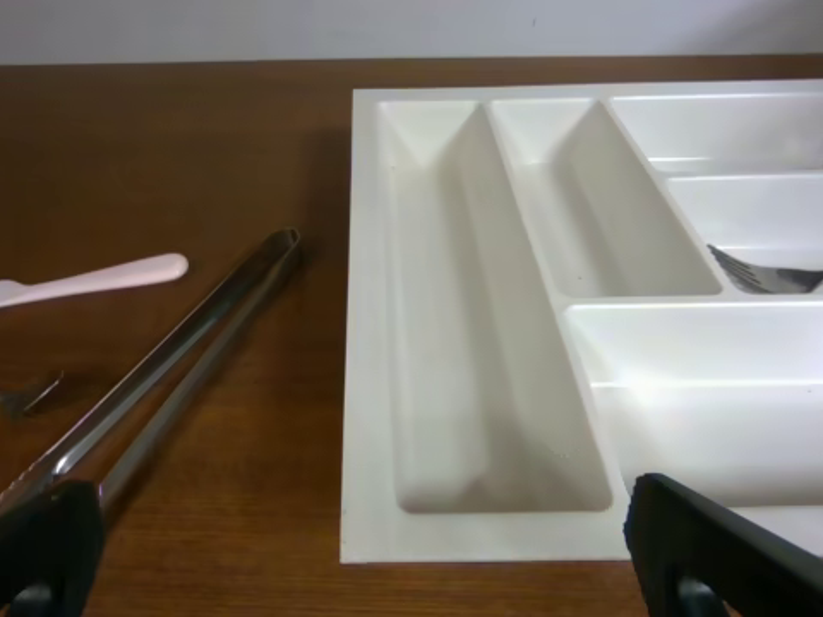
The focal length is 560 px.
If the thin utensil at column 18, row 401 were slid straight toward the fork at column 765, row 280, would it move right or left across the image? -> right
Suppose wrapping paper unrolled sideways across the frame reached the thin utensil at column 18, row 401 first and the fork at column 765, row 280 second. Which edge, left or right, did it start at? -> left
